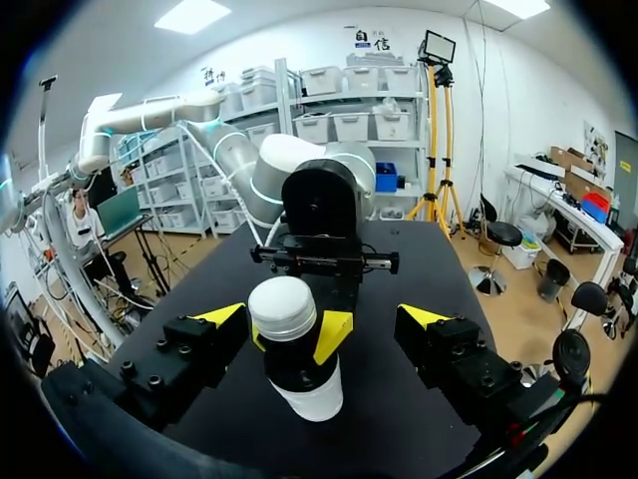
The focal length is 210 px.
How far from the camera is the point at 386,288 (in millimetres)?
391

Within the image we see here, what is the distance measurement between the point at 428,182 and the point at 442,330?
184.6 centimetres

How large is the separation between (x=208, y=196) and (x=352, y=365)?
2373mm

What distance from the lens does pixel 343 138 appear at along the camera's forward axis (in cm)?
156.1

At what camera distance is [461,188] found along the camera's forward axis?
6.282ft

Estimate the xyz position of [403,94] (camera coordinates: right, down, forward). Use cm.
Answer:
(62.2, -110.2, 128.5)

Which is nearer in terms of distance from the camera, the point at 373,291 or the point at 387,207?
the point at 373,291

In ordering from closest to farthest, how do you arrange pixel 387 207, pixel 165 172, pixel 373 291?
1. pixel 373 291
2. pixel 387 207
3. pixel 165 172

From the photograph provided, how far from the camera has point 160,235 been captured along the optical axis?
2558 mm

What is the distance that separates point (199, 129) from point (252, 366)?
0.565m

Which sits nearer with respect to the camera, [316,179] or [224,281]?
[316,179]

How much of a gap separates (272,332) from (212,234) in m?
2.715

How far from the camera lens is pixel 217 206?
227.3 centimetres

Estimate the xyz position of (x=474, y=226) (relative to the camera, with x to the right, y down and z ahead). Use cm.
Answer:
(176.9, -11.1, 201.1)

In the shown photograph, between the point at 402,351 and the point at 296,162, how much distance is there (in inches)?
13.25

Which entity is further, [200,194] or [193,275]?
[200,194]

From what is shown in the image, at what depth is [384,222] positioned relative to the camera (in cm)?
65.3

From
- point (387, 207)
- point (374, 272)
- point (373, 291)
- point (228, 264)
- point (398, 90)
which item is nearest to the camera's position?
point (373, 291)

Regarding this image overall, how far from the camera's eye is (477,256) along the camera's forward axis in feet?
5.270

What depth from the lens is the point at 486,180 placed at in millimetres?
1763

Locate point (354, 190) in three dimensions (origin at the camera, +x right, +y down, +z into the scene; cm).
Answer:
(2.6, -3.8, 17.4)

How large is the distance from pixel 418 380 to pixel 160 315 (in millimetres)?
507

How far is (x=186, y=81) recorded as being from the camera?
1.903 meters
